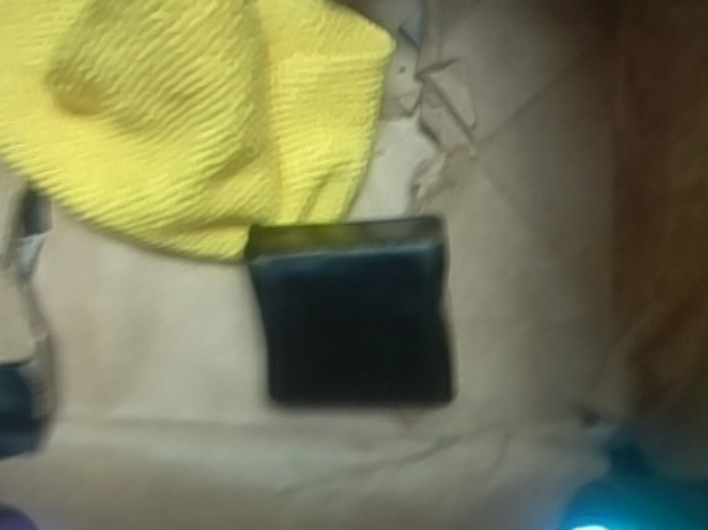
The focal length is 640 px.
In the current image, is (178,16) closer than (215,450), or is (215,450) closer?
(178,16)

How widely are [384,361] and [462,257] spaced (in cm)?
4.2

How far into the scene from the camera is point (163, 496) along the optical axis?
16.1 centimetres

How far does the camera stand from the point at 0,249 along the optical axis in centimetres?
15.2

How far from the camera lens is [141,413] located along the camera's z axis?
0.16 metres

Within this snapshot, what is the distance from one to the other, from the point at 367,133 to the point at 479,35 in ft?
0.14

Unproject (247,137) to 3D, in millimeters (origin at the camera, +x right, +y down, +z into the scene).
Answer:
(-23, -28, 138)

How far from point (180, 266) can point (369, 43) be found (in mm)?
72

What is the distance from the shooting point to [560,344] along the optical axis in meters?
0.18

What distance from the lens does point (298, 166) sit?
0.502 ft

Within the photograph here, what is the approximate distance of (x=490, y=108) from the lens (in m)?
0.18

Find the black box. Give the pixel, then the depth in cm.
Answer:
(352,313), 14.5 cm

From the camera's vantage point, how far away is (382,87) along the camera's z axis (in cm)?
15.8

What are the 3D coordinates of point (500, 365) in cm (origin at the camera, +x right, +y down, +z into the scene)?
(4.0, 2.7, 17.4)

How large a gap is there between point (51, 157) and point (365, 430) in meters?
0.11

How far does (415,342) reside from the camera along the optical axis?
0.15 m

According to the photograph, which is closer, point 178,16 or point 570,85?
point 178,16
